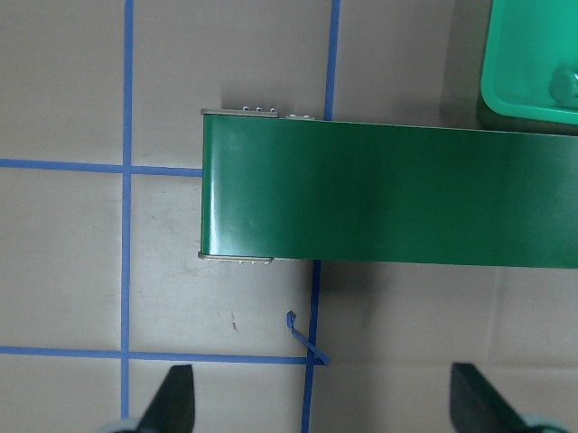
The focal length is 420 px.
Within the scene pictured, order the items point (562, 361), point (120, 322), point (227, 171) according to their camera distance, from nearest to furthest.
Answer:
point (227, 171) < point (120, 322) < point (562, 361)

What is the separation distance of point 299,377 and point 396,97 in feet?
1.249

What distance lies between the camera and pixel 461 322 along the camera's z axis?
55.3 cm

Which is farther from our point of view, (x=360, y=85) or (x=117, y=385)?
(x=117, y=385)

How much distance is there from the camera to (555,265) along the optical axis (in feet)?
1.549

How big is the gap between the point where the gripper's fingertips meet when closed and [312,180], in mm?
302

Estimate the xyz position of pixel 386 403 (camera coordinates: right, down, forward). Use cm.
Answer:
(12.6, 25.4, 56.5)

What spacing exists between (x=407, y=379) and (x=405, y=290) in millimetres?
125

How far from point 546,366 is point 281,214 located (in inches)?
17.00

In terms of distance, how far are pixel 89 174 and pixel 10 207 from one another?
0.105 meters

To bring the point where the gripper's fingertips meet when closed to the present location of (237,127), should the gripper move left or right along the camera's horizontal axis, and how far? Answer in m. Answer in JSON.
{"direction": "left", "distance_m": 0.069}

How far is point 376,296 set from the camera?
1.781 ft

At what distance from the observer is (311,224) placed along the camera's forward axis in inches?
17.82

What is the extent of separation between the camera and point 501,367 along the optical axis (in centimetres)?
56.5

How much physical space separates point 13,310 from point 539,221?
2.095 feet

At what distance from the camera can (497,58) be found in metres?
0.508

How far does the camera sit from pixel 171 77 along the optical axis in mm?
495

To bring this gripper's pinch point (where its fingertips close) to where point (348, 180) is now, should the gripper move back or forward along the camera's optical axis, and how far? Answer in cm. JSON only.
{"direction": "forward", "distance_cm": 28.7}

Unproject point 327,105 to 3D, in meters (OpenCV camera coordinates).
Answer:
(0.042, -0.135, 0.509)

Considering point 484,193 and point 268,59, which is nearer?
point 484,193

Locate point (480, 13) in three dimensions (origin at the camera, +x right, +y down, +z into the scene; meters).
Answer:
(0.227, -0.246, 0.503)

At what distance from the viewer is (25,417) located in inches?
21.38

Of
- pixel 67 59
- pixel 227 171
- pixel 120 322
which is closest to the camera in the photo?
pixel 227 171

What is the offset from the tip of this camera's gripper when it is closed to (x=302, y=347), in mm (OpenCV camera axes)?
(0, 114, 387)

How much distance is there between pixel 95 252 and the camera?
1.699 ft

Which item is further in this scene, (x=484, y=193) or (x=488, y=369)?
(x=488, y=369)

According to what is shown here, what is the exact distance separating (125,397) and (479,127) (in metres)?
0.570
